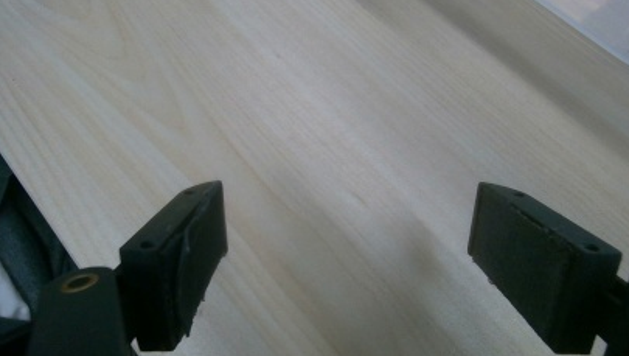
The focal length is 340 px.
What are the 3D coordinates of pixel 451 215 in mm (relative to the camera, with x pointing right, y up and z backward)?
(52, -14, -127)

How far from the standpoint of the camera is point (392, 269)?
0.402ft

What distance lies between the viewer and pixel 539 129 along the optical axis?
13.5 centimetres

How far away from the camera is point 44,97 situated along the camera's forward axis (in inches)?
5.74

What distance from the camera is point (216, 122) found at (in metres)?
0.140

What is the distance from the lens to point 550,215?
0.074m

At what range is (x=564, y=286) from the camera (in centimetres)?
6.6

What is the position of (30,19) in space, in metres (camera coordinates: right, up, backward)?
(-0.133, 0.074, -0.157)

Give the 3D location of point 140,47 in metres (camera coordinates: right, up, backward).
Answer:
(-0.078, 0.059, -0.151)

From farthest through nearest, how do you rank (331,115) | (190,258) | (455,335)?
(331,115)
(455,335)
(190,258)

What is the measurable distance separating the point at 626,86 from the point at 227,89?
0.548 ft

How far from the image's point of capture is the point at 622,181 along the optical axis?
0.128 metres

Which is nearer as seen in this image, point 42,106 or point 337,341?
point 337,341

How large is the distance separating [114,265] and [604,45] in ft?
0.720

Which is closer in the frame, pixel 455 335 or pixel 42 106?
pixel 455 335

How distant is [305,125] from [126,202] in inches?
3.02

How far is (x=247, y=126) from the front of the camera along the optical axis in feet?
0.455

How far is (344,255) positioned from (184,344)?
0.210ft

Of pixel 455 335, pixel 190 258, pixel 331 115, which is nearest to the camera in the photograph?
pixel 190 258

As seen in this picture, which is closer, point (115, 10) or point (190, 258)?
point (190, 258)

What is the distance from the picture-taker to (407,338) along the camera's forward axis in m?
0.116

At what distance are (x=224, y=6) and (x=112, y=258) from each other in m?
0.118
